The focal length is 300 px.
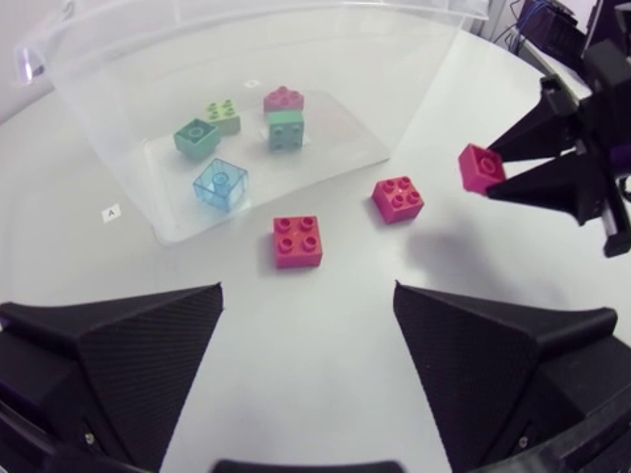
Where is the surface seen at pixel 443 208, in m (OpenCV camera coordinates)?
(0.119, -0.025, 0.258)

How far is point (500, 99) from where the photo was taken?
40.5 centimetres

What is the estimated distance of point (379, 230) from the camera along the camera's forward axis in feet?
0.779

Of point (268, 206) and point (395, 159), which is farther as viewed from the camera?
point (395, 159)

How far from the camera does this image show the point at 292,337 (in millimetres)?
188

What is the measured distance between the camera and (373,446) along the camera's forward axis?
0.503 ft

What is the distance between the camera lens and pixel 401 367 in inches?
7.18

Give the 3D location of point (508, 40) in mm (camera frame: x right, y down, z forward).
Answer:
(910, -884, 939)

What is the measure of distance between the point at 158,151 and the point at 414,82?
7.24 inches

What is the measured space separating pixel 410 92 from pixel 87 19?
0.709 feet

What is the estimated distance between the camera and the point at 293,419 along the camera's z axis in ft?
0.523

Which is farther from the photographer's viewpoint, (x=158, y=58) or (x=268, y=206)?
(x=268, y=206)

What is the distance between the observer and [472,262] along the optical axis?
0.231 metres

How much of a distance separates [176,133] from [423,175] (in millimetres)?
231

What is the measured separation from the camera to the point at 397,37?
141 mm

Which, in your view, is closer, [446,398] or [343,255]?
[446,398]

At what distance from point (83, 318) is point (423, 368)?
3.70 inches

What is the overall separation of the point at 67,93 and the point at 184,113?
0.187 ft

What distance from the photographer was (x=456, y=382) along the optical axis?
66 mm

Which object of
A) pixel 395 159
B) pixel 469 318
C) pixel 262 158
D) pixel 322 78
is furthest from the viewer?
pixel 395 159

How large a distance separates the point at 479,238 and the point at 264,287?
0.629 ft

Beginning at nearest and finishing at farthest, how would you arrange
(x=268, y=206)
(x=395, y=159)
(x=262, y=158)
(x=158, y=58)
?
(x=158, y=58), (x=262, y=158), (x=268, y=206), (x=395, y=159)

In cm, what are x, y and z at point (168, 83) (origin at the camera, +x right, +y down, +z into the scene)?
(-5.9, -6.1, 9.8)
